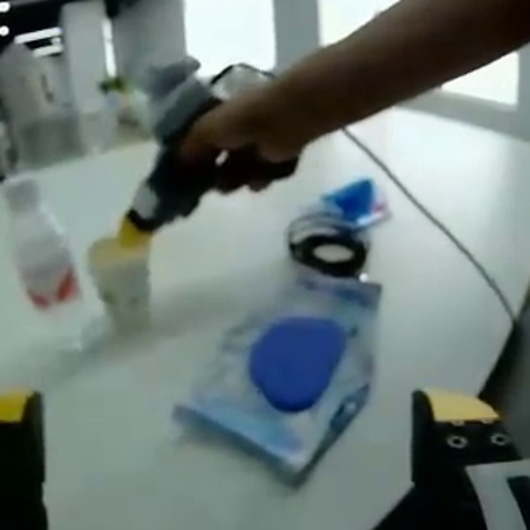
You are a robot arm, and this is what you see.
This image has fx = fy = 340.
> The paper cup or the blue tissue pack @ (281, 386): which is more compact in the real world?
paper cup
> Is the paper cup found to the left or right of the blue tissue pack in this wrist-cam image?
left
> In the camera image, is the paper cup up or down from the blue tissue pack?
up
